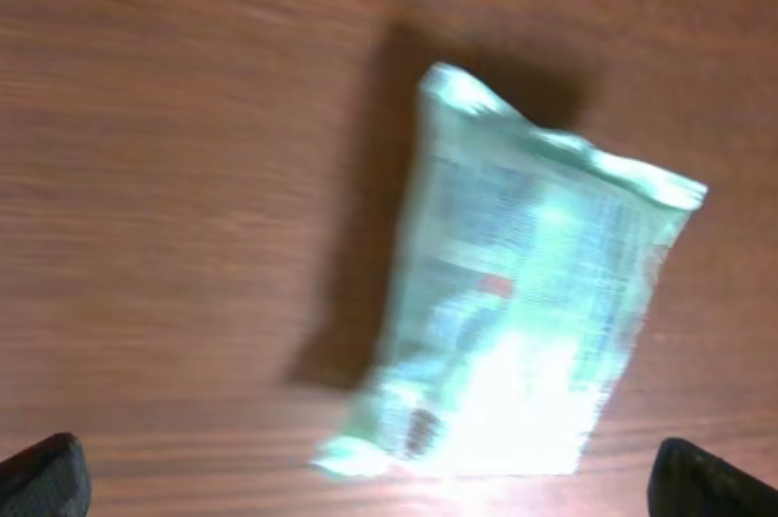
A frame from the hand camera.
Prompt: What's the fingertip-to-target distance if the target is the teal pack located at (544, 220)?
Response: Looks like 0.098 m.

